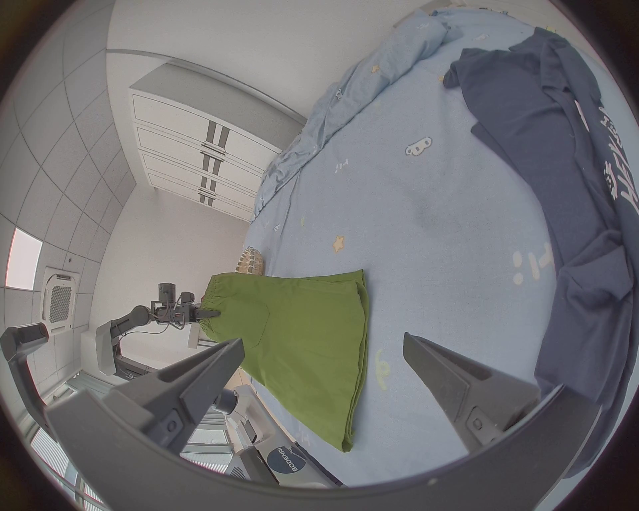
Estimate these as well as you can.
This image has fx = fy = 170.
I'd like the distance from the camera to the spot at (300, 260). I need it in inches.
About 18.3 inches

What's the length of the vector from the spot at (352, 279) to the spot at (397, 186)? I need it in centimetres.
About 17.5 centimetres

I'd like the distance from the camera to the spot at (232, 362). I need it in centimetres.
About 7.6 centimetres

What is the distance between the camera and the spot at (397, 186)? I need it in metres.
About 0.263 metres

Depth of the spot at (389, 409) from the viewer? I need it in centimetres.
About 15.8 centimetres

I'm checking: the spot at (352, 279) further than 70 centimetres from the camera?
No

